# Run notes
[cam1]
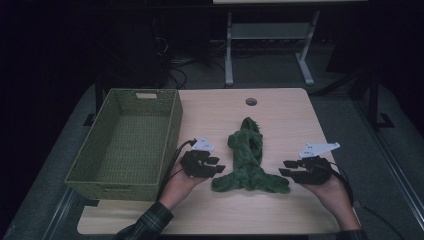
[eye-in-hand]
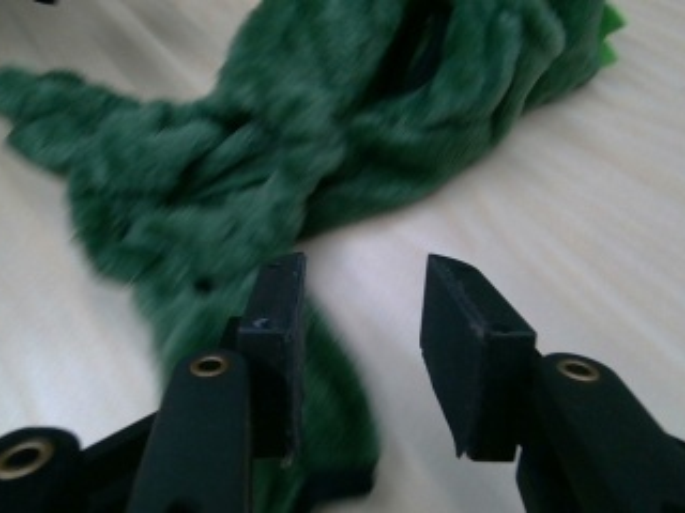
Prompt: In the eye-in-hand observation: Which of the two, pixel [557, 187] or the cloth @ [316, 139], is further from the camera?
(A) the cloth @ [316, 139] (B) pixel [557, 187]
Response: B

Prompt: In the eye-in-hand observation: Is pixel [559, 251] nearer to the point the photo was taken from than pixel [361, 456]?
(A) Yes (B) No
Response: B

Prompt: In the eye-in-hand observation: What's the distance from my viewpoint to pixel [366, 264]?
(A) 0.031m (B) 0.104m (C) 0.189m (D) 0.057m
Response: C

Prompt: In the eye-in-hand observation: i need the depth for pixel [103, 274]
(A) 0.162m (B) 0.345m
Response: A

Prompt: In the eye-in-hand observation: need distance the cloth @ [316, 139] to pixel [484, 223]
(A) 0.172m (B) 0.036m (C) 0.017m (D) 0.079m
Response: D

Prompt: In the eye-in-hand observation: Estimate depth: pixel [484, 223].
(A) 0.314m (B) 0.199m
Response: B

